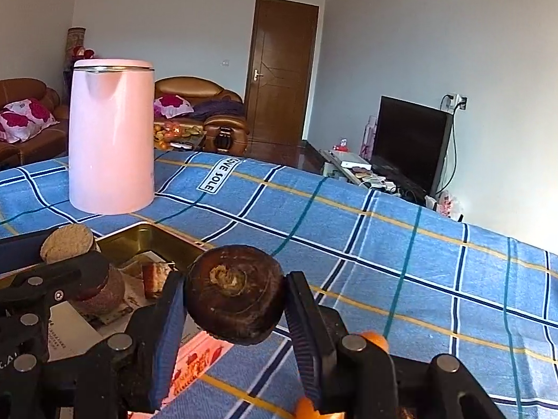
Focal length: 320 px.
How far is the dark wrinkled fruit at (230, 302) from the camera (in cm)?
11.5
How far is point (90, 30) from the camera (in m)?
3.764
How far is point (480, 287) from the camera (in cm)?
31.0
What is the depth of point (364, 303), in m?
0.306
